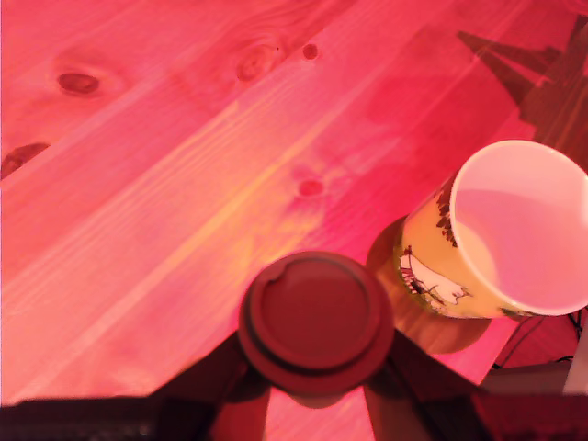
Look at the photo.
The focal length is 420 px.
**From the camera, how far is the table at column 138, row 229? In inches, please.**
9.1

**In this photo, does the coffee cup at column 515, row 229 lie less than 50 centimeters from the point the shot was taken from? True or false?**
True.

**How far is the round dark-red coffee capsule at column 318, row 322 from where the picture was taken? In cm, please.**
8.4

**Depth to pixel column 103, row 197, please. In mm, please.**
233

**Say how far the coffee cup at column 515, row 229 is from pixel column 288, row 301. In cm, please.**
19.7

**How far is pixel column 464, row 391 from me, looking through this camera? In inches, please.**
3.1

